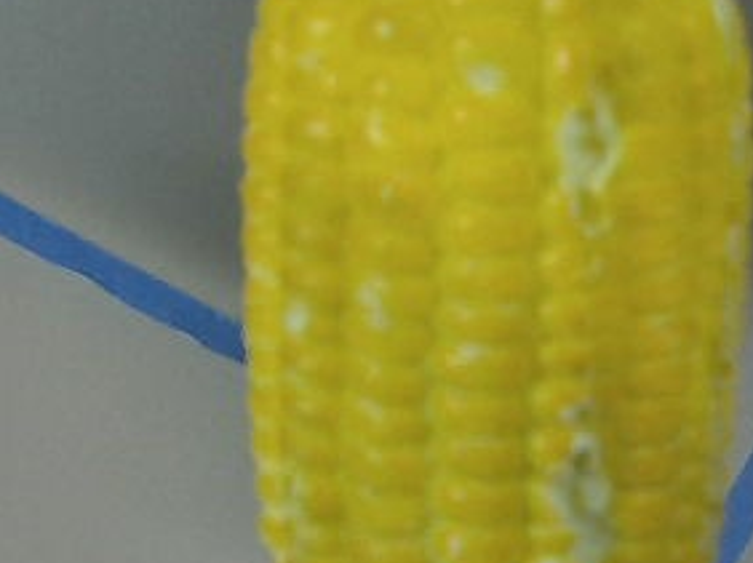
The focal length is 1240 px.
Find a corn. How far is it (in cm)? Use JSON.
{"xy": [503, 150], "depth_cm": 10.5}
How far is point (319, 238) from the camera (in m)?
0.110
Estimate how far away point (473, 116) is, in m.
0.105
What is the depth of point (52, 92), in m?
0.317
